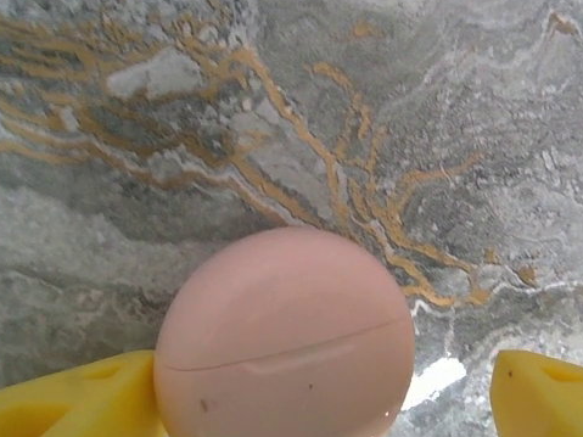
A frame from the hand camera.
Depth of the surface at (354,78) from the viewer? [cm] 9.9
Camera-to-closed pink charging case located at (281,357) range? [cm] 7.5
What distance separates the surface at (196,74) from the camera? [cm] 9.1
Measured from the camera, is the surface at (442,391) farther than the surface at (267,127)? Yes.
